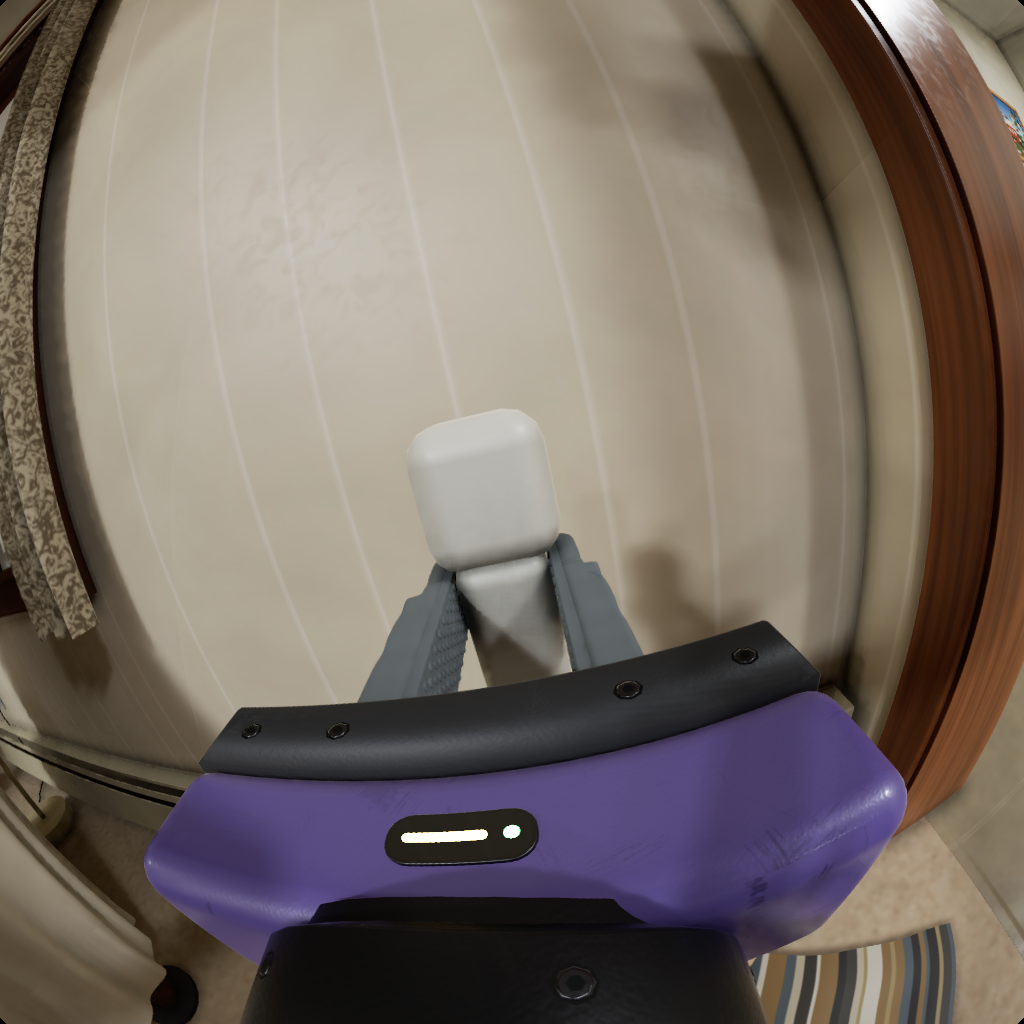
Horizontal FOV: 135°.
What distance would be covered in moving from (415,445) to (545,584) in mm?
66

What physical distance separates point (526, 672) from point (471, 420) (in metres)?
0.096

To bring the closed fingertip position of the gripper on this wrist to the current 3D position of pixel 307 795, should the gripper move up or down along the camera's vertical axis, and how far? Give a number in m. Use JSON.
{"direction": "down", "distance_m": 0.017}

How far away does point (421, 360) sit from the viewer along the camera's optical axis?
1.373 feet

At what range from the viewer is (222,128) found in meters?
0.321

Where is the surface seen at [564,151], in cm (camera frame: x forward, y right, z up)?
(35.4, 5.7, 39.1)

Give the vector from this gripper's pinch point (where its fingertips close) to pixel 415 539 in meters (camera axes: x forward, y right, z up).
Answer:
(0.285, -0.104, -0.005)

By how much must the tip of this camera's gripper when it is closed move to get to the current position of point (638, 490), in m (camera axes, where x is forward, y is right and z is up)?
(0.270, 0.138, 0.048)

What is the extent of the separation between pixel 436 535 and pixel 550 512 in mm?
40

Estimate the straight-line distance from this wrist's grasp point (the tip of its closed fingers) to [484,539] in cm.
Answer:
4.3

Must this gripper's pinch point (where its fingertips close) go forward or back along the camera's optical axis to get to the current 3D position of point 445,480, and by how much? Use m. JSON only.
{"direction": "back", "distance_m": 0.044}

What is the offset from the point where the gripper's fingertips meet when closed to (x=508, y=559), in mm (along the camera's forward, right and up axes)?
(-33, 1, 9)

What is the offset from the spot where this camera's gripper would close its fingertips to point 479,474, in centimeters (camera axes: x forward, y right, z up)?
(-4.5, -0.9, 3.7)

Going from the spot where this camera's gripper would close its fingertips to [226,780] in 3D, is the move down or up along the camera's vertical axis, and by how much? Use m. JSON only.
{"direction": "down", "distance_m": 0.020}

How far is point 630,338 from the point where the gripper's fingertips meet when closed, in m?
0.330

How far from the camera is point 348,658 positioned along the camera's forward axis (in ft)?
1.680

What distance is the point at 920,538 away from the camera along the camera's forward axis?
35.7 centimetres

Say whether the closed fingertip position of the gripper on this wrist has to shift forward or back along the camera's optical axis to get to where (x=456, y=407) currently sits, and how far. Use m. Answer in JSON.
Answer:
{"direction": "forward", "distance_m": 0.248}

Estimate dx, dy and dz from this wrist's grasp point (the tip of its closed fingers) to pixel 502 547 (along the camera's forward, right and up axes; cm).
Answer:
(-3.8, -0.1, 1.3)

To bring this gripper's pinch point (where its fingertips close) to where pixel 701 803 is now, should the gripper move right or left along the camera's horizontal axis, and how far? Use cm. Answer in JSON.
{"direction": "right", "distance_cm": 2.3}
